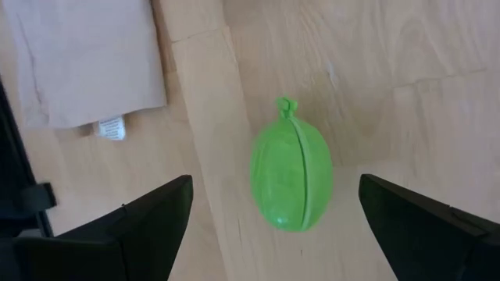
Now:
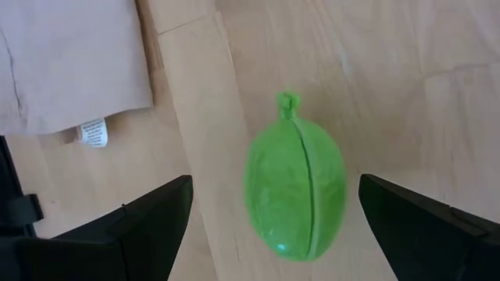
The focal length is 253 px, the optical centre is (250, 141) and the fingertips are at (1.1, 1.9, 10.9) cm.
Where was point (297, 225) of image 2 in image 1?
[293, 205]
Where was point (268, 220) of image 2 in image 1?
[270, 200]
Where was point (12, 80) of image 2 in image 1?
[32, 78]
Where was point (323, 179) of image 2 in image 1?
[314, 168]
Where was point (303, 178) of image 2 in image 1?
[299, 168]
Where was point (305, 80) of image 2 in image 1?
[299, 86]
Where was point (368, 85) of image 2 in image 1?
[350, 92]
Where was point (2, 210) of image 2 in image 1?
[15, 198]
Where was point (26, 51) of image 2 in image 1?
[48, 52]
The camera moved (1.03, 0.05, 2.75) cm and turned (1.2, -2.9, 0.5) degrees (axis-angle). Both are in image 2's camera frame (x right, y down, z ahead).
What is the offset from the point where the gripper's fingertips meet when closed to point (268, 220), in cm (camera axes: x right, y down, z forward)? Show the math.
Same point in image 1: (270, 200)
Lens distortion: small
Without the rotation = (270, 200) rotated by (-1.2, 2.9, -0.5) degrees = (284, 206)
Parallax in x = 284 - 268 = 16 px
Pixels from centre = 284 - 250 = 34 px
Depth = (focal length * move right - pixels from centre * move ahead) / parallax = (253 * 1.03 - 34 * 2.75) / 16 = (260.59 - 93.5) / 16 = 167.09 / 16 = 10.4 cm
Right of the camera = (x - centre x) * depth / focal length = (268 - 250) * 10.4 / 253 = 0.7 cm
Down from the camera = (y - centre y) * depth / focal length = (220 - 141) * 10.4 / 253 = 3.2 cm
Offset = (right, down, depth) - fingertips = (0.7, 3.2, 10.4) - (1.1, 1.9, 10.9) = (-0.4, 1.3, -0.5) cm
Is that point where the fingertips would close? maybe
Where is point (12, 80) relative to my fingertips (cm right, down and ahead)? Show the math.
Same point in image 1: (32, 78)
Lens distortion: small
Without the rotation = (32, 78) rotated by (-1.2, 2.9, -0.5) degrees = (54, 88)
Parallax in x = 54 - 12 = 42 px
Pixels from centre = 54 - 250 = -196 px
Depth = (focal length * move right - pixels from centre * move ahead) / parallax = (253 * 1.03 - (-196) * 2.75) / 42 = (260.59 - (-539)) / 42 = 799.59 / 42 = 19.0 cm
Right of the camera: about -18.1 cm
Down from the camera: about -4.7 cm
Offset = (right, down, depth) - fingertips = (-18.1, -4.7, 19.0) - (1.1, 1.9, 10.9) = (-19.2, -6.6, 8.1) cm
Is that point where the fingertips would close? no
